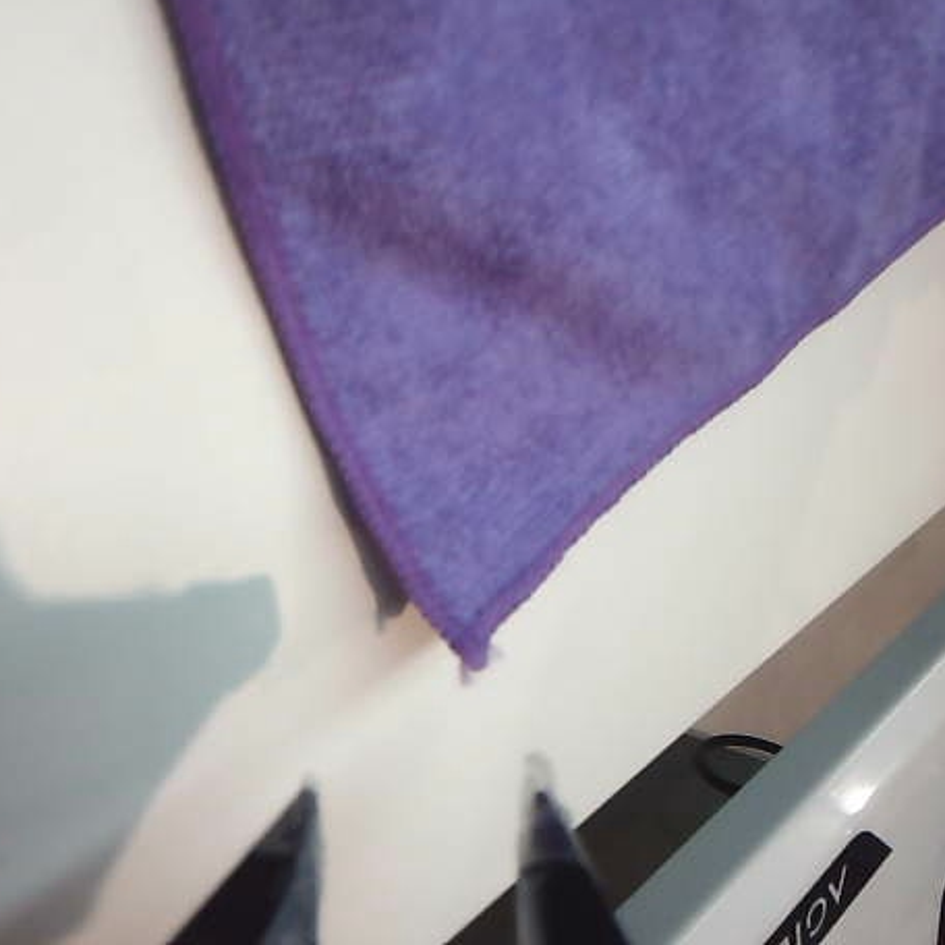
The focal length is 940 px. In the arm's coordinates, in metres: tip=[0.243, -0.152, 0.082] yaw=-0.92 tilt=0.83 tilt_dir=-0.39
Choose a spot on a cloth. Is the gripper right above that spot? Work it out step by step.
Cloth: pixel (550, 193)
Going straight down, the gripper lands at: (185, 676)
Gap right in the image ≈ 0.057 m
Gap up in the image ≈ 0.073 m
Image right, in the arm's axes = (cos(yaw), sin(yaw)) = (cos(-0.92), sin(-0.92)) = (0.606, -0.796)
Image up, in the arm's axes = (-sin(yaw), cos(yaw)) = (0.796, 0.606)
Move = gap right × image right + gap up × image up = 0.057 × (0.606, -0.796) + 0.073 × (0.796, 0.606) = (0.093, -0.001) m
Goal = tip + move = (0.243, -0.152) + (0.093, -0.001) = (0.336, -0.153) m
Length of the move = √(0.093² + (-0.001)²) = 0.093 m
Lined up (within 0.02 m)? 0.093 ≥ 0.02, so no
